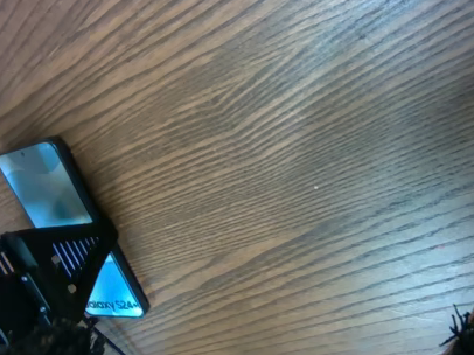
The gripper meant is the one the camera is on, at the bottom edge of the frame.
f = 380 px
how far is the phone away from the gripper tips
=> I'd put it at 25.3 centimetres.
